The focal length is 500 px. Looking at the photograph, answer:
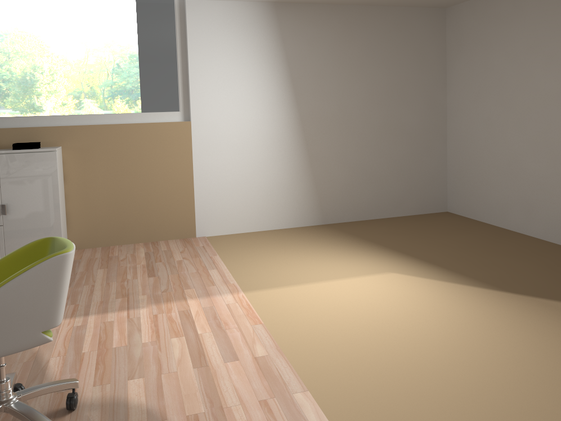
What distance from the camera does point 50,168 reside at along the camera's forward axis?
186 inches

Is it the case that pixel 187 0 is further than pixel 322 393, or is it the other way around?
pixel 187 0

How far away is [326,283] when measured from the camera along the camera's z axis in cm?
406

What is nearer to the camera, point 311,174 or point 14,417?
point 14,417

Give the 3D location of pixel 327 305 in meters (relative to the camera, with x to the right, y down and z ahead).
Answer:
(0.33, 0.67, 3.62)

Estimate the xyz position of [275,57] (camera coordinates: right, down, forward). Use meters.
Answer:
(-0.05, -1.75, 5.53)

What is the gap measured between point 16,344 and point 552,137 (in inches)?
188

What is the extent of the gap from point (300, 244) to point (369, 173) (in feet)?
4.99

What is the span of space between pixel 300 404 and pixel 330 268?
6.66ft

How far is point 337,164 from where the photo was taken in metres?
6.00

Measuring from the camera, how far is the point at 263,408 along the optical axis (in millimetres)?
2442

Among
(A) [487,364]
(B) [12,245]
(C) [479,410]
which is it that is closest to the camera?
(C) [479,410]

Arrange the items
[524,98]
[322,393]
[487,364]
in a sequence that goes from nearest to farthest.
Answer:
[322,393] → [487,364] → [524,98]

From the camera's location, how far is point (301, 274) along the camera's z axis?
4.29 metres

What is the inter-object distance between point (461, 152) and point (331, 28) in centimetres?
224

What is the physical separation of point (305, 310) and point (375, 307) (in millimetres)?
483

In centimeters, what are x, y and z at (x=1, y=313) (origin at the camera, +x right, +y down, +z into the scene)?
(-113, 41, 207)

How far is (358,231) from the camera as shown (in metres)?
5.72

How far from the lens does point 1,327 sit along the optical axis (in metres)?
2.08

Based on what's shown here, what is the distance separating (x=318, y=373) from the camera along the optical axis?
273 cm

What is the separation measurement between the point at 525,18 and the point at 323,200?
2.94 meters

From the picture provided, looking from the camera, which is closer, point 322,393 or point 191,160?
point 322,393

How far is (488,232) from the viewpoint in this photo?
549 cm
